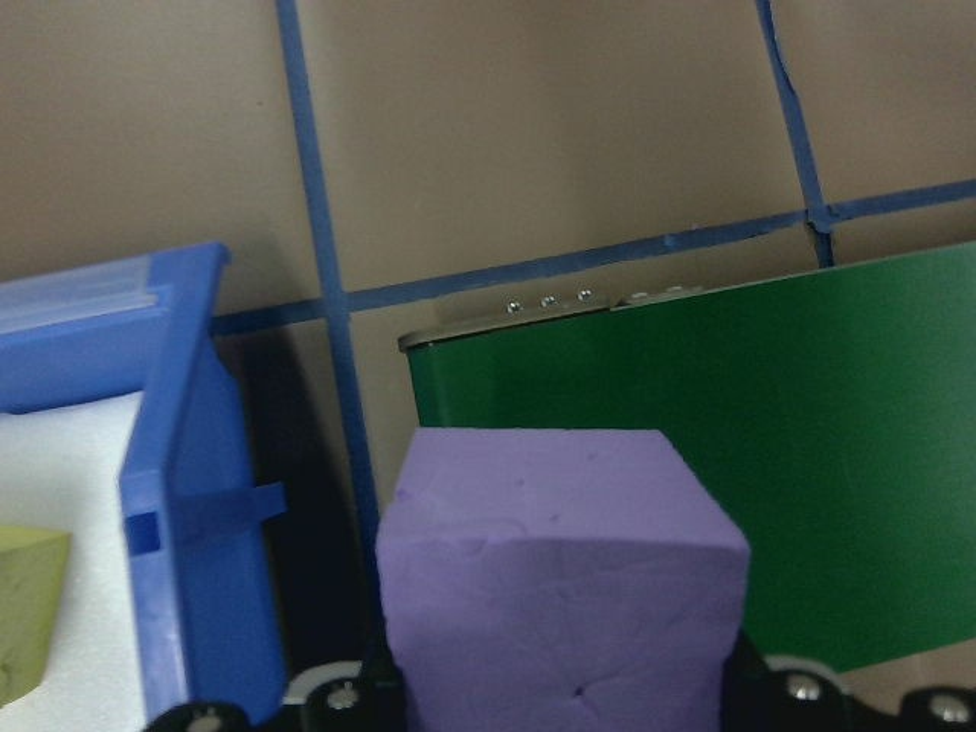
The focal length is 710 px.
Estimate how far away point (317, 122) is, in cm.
34.5
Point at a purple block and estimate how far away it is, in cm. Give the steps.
Position in the image: (565, 568)
Edge pixels: (382, 580), (744, 580)
Span in pixels = 744 − 382 = 362 px
Real span ≈ 6.6 cm
Distance from the camera = focal length × real span / span in pixels = 710 × 6.6 / 362 = 12.9 cm
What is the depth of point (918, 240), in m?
0.353
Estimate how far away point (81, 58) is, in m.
0.344
